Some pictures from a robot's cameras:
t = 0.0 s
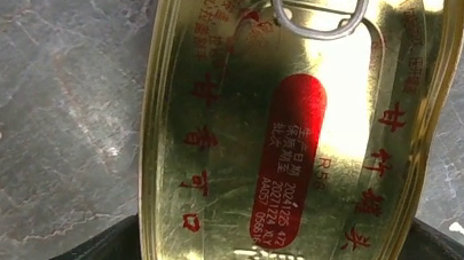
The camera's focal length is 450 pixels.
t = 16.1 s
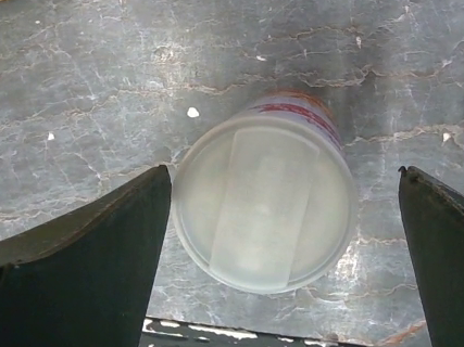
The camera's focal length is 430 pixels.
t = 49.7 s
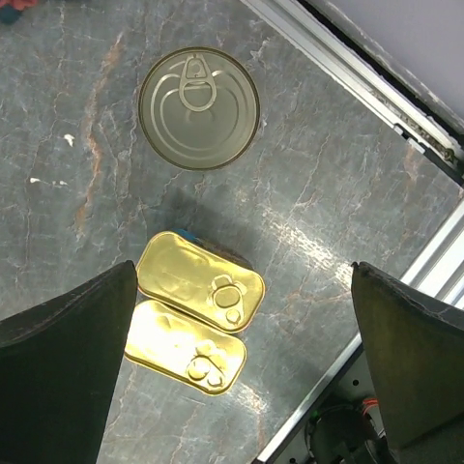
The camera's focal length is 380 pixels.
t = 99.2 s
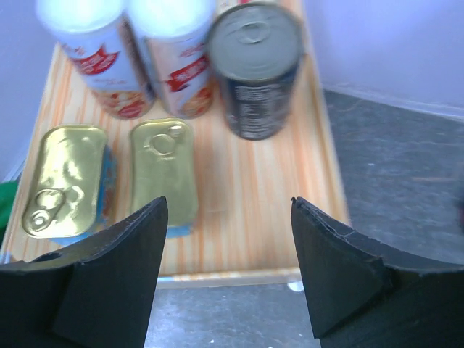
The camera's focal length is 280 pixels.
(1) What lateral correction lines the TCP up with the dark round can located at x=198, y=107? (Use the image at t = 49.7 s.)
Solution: Estimate: 2.7 centimetres left.
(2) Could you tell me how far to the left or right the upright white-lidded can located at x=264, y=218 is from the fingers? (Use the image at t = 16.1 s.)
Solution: That's 0.7 centimetres left.
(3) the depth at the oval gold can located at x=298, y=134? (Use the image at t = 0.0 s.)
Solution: Around 11.3 centimetres.
